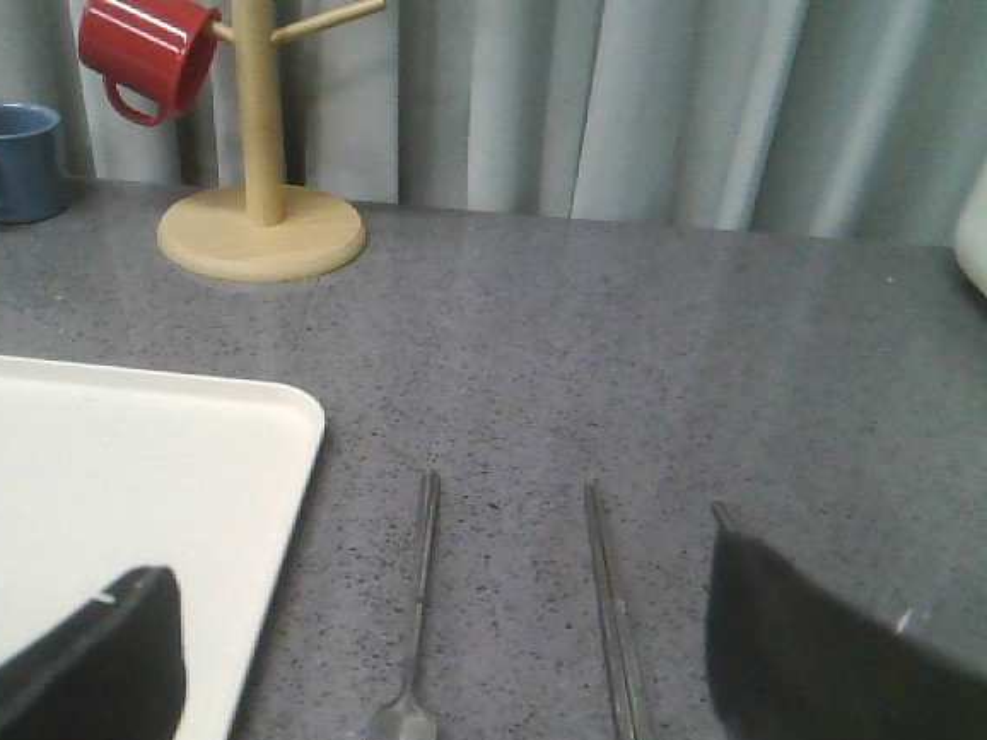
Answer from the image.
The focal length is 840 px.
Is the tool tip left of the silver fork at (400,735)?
No.
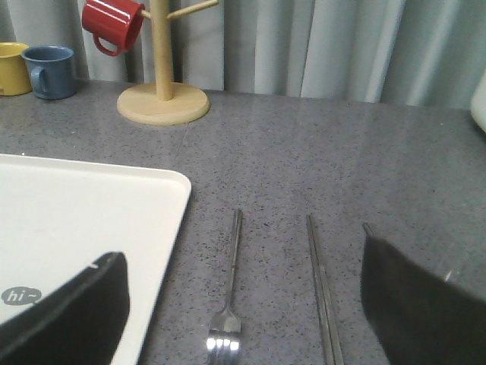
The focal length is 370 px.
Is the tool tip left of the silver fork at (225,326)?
No.
